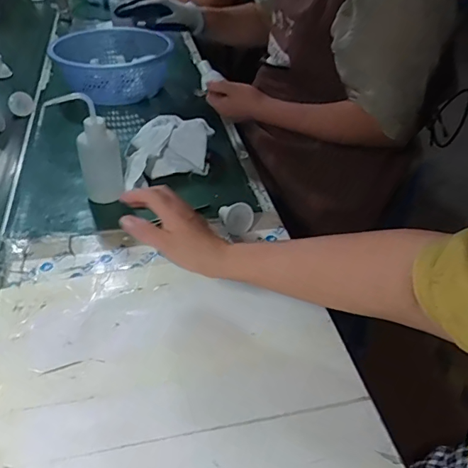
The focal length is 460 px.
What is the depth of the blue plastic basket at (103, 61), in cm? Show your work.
Edges: (47, 50), (173, 50)
Real span ≈ 29.7 cm
Span in the image = 173 - 47 = 126 px
Depth = focal length * real span / span in the image = 460 * 29.7 / 126 = 108.4 cm
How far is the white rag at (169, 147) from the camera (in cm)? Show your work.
Edges: (126, 153), (206, 152)
Real span ≈ 14.2 cm
Span in the image = sqrt((206 - 126)^2 + (153 - 152)^2) = 80 px
Depth = focal length * real span / span in the image = 460 * 14.2 / 80 = 81.7 cm
